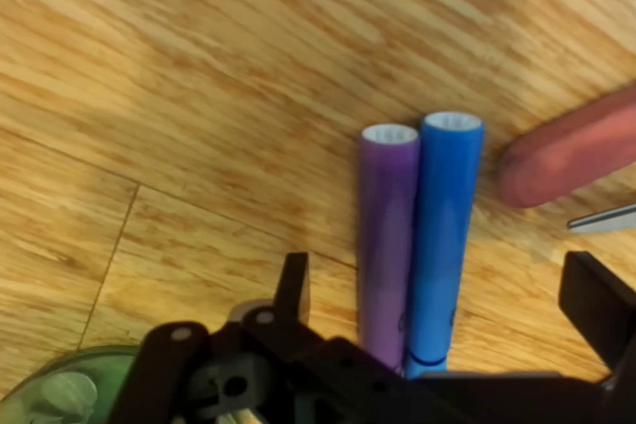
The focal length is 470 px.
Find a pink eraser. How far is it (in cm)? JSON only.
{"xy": [583, 143], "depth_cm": 13.9}
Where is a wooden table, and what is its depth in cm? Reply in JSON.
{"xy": [95, 60], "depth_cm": 12.7}
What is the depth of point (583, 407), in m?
0.087
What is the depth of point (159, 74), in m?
0.130
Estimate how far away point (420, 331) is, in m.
0.161
